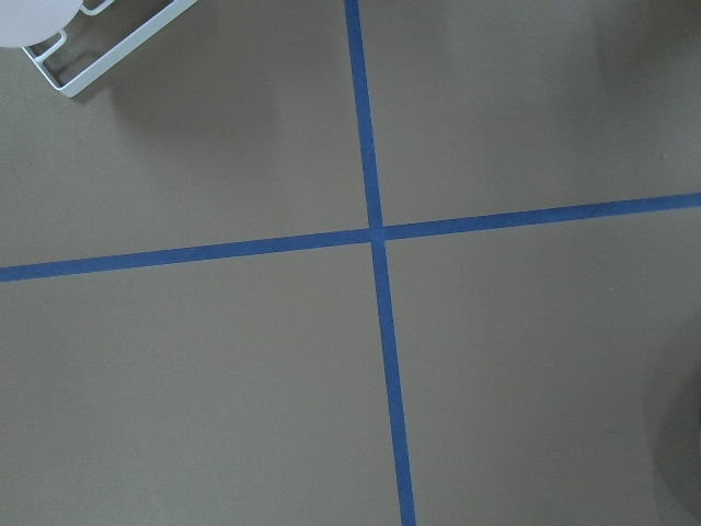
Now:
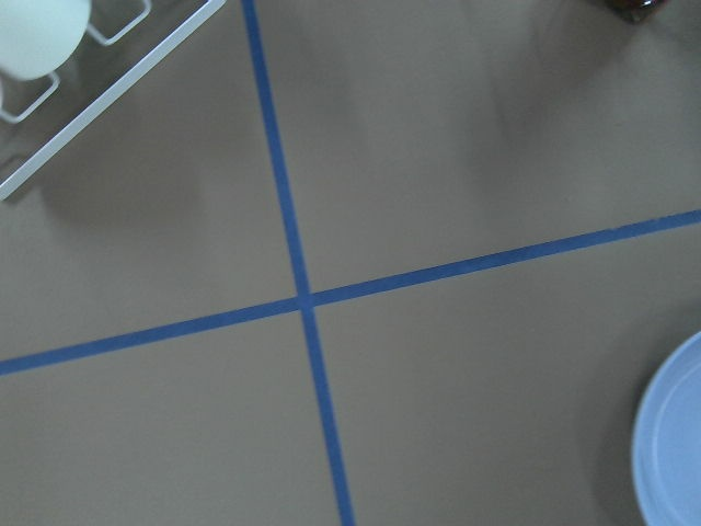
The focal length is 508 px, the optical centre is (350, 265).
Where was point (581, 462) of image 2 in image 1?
[642, 428]
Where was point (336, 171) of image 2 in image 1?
[422, 101]
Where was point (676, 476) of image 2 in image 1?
out of view
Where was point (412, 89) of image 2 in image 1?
[511, 20]
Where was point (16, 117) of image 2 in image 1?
[92, 10]
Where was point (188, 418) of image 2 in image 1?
[246, 340]
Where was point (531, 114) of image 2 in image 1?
[635, 60]
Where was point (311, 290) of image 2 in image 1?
[383, 223]
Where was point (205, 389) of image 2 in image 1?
[265, 313]
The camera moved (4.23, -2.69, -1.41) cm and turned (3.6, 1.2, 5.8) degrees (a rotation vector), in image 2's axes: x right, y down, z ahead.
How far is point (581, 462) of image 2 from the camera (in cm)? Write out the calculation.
In image 1: (642, 428)
Lens distortion: small
With the camera's turn undone = (642, 428) rotated by (-3.6, -1.2, -5.8) degrees = (650, 431)
Disparity in x = 650 - 581 = 69 px
Pixels from centre = 650 - 350 = 300 px
Depth = (focal length × move right - pixels from centre × move ahead) / disparity = (508 × 4.23 - 300 × (-1.41)) / 69 = (2148.84 - (-423)) / 69 = 2571.84 / 69 = 37.3 cm
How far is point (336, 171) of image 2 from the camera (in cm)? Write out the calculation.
In image 1: (422, 101)
Lens distortion: small
With the camera's turn undone = (422, 101) rotated by (-3.6, -1.2, -5.8) degrees = (395, 130)
Disparity in x = 395 - 336 = 59 px
Pixels from centre = 395 - 350 = 45 px
Depth = (focal length × move right - pixels from centre × move ahead) / disparity = (508 × 4.23 - 45 × (-1.41)) / 59 = (2148.84 - (-63.45)) / 59 = 2212.29 / 59 = 37.5 cm
